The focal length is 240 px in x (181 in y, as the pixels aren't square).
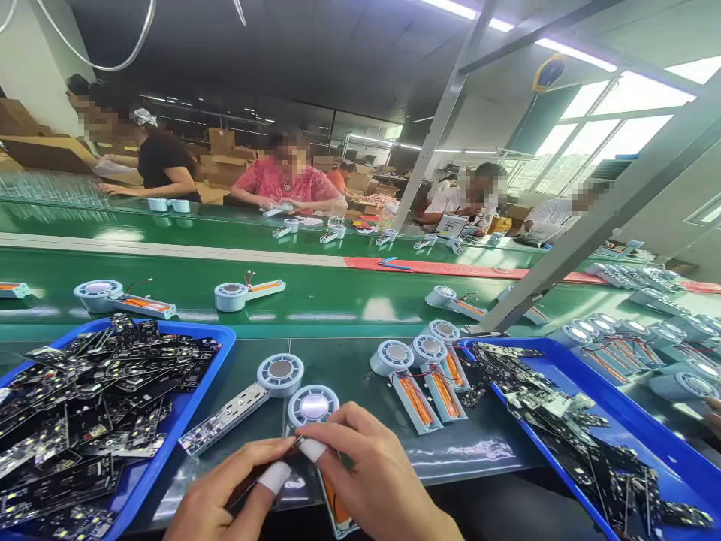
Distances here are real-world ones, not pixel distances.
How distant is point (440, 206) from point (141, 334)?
1.641 m

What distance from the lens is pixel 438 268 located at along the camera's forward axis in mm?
864

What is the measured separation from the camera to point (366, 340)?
440mm

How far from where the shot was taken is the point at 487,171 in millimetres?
1489

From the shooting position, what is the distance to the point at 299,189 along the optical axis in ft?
3.689

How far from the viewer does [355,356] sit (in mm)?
411

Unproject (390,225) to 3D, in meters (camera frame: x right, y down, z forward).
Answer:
(0.134, -0.276, 1.104)

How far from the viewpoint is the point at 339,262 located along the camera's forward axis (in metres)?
0.772

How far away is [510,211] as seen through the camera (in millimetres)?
3439

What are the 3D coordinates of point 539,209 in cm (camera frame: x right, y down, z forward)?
(140.9, -64.3, 195.5)

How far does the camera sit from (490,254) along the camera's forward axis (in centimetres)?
445.5

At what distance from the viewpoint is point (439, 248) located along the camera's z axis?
4.161 feet

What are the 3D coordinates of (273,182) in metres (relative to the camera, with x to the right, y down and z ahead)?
(-0.408, -0.541, 1.075)
